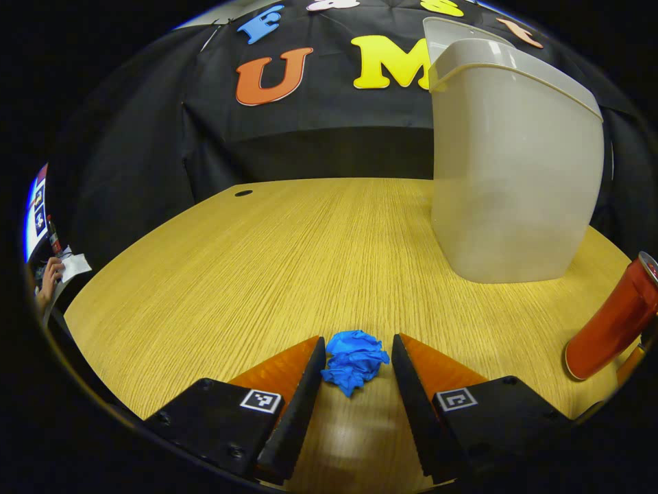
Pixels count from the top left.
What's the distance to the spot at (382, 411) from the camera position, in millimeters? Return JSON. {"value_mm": 95}
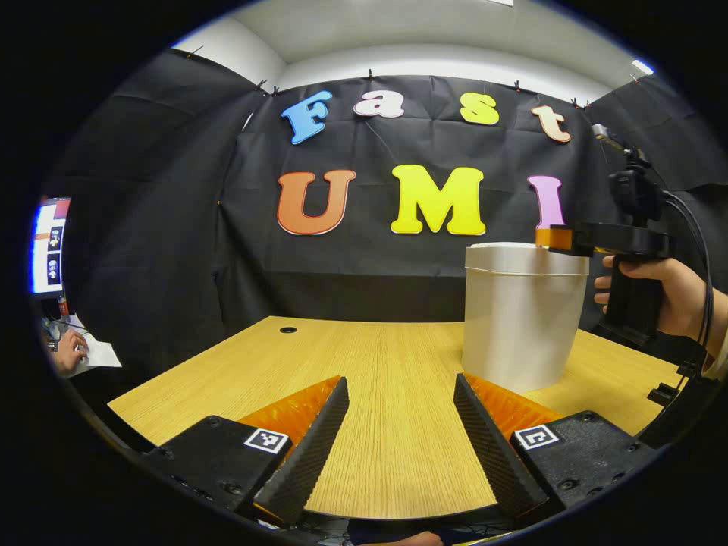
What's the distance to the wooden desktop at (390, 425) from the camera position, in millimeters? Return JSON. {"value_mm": 265}
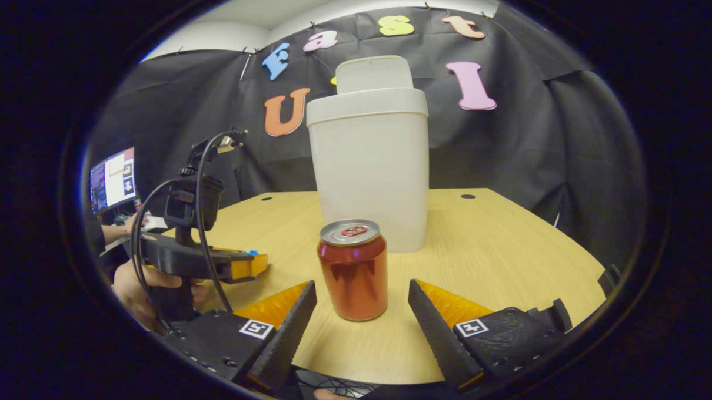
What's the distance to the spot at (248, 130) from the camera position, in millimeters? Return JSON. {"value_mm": 956}
